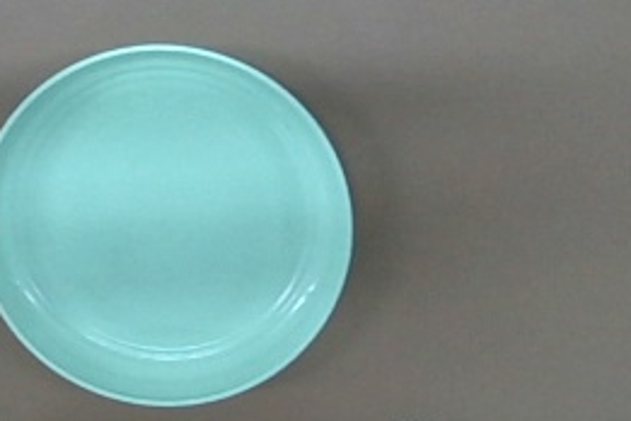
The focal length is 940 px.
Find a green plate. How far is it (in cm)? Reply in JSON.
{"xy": [163, 223], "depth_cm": 50.7}
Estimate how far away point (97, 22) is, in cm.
49.4
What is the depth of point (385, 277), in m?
0.51
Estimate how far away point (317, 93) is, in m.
0.49
